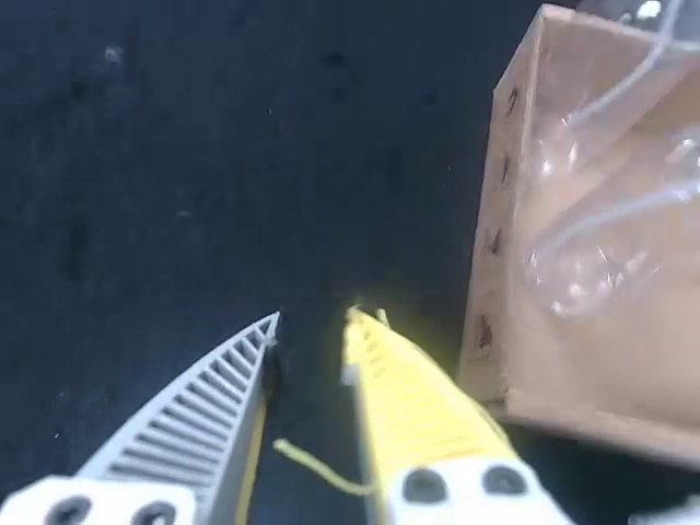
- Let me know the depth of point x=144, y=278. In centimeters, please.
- Roughly 20.2 centimeters.
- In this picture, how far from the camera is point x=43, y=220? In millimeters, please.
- Roughly 207 millimeters.
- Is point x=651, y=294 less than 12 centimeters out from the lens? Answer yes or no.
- No.
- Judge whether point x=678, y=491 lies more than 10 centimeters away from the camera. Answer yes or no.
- Yes.
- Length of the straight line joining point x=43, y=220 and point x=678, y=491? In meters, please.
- Roughly 0.274 meters.
